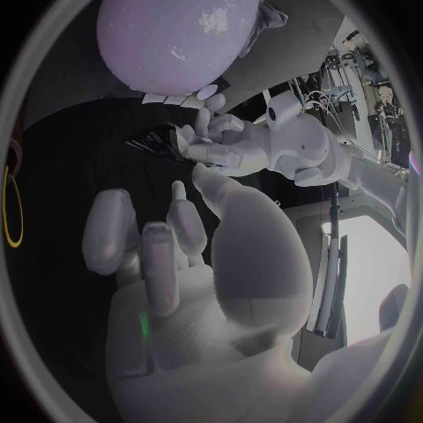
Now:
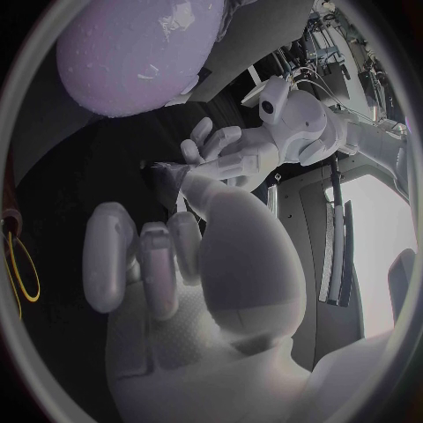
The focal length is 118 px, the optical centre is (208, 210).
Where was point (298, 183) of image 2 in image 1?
[296, 213]
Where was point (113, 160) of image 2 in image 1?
[121, 145]
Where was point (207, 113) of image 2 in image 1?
hidden
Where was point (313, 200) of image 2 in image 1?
[309, 232]
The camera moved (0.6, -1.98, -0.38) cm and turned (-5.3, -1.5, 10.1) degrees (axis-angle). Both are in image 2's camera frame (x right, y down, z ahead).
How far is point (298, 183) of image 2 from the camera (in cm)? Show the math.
Same point in image 1: (296, 213)
Lens distortion: too large to triangulate
Estimated depth ≈ 231.4 cm
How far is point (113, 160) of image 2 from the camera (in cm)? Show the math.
Same point in image 1: (121, 145)
Lens distortion: too large to triangulate
Estimated depth ≈ 39.1 cm
